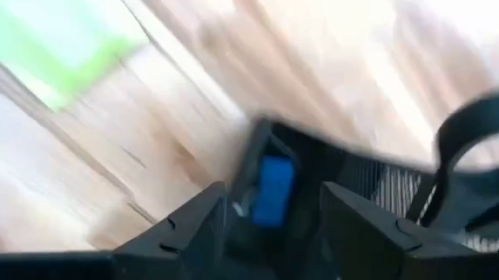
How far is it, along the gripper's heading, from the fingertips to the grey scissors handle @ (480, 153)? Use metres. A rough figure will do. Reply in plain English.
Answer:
Looking down the gripper's axis, the fingertips are behind the grey scissors handle @ (480, 153) by 0.12 m.
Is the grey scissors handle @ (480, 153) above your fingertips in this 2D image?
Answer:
Yes.
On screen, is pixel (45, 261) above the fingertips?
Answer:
No.
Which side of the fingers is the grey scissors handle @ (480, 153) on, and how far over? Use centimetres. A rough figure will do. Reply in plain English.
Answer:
Lining my fingers up with the grey scissors handle @ (480, 153) takes a sideways move of 18 cm to the right.
